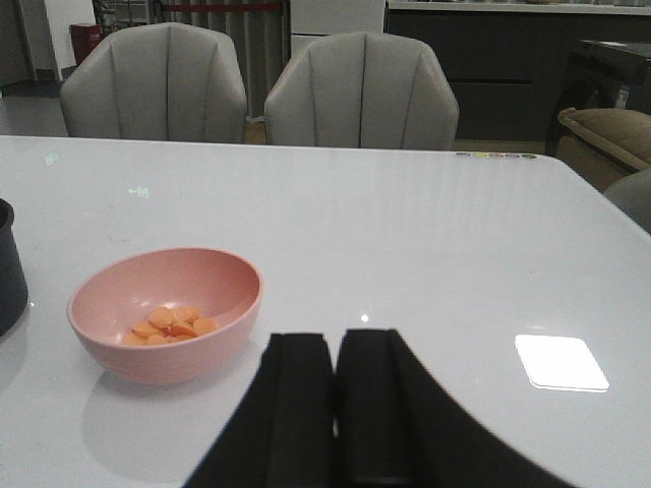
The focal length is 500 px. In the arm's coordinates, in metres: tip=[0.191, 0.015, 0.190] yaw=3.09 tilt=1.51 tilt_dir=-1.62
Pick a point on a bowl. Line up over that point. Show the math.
Bowl: at (211, 280)
Where the gripper would land: (335, 369)
Offset right in the image: about -0.103 m
Offset up in the image: about 0.277 m
Image right, in the arm's axes = (cos(yaw), sin(yaw)) = (cos(3.09), sin(3.09)) = (-0.999, 0.052)
Image up, in the arm's axes = (-sin(yaw), cos(yaw)) = (-0.052, -0.999)
Move = offset right * image right + offset up * image up = -0.103 * (-0.999, 0.052) + 0.277 * (-0.052, -0.999) = (0.088, -0.282) m
Goal = tip + move = (0.191, 0.015) + (0.088, -0.282) = (0.279, -0.267) m
Distance to move = sqrt(0.088^2 + (-0.282)^2) = 0.295 m
Already lined up (within 0.02 m)? 0.295 >= 0.02, so no
